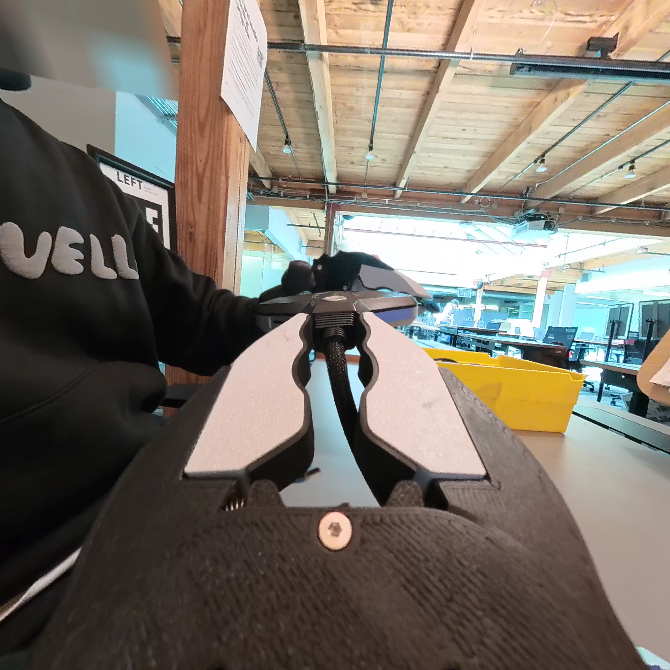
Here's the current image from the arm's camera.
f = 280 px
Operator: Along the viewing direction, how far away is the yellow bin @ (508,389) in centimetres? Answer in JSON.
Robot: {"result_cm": 44.2}
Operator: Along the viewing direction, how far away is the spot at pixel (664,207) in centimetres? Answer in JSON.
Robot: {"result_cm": 484.2}
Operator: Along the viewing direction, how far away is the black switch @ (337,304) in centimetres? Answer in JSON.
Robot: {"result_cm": 14.5}
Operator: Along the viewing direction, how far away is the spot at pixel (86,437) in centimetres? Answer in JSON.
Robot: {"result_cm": 22.6}
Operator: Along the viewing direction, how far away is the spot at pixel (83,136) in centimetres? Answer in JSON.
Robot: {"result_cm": 244.7}
